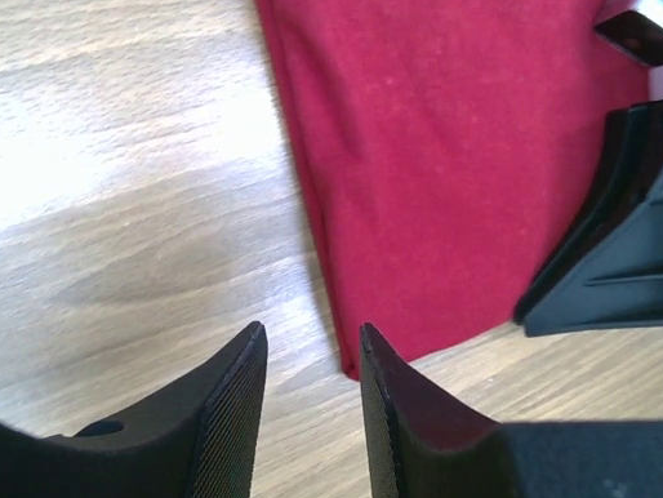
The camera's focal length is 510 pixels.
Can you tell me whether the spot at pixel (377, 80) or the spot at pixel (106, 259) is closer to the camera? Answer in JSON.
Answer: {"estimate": "spot at pixel (106, 259)"}
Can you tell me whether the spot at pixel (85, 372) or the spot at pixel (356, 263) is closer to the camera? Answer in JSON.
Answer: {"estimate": "spot at pixel (85, 372)"}
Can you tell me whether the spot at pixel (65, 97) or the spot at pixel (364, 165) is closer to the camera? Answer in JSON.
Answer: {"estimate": "spot at pixel (65, 97)"}
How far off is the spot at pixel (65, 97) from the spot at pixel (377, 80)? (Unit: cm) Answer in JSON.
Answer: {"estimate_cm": 12.1}
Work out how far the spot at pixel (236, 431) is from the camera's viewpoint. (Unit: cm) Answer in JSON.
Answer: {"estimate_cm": 10.4}
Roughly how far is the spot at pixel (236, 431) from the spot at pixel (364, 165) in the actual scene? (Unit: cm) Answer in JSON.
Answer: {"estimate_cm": 13.6}
